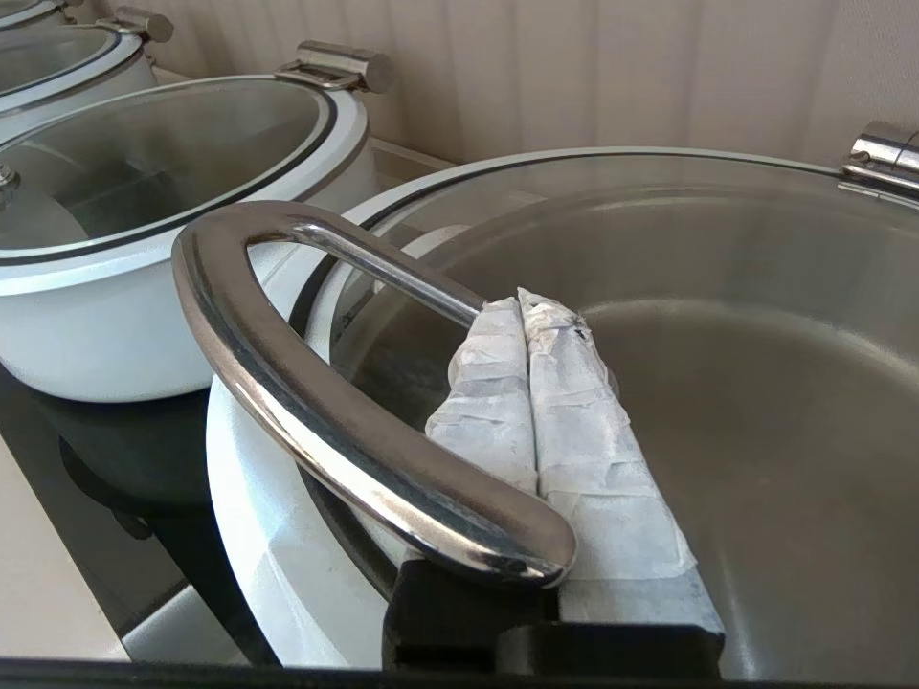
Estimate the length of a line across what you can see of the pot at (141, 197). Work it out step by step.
Actual size ≈ 29.6 cm
Endpoints: (1, 360), (245, 77)
Size in pixels = √((245 - 1)² + (360 - 77)²) = 374 px
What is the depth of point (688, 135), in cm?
41.1
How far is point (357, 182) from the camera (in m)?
0.428
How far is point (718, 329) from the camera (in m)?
0.309
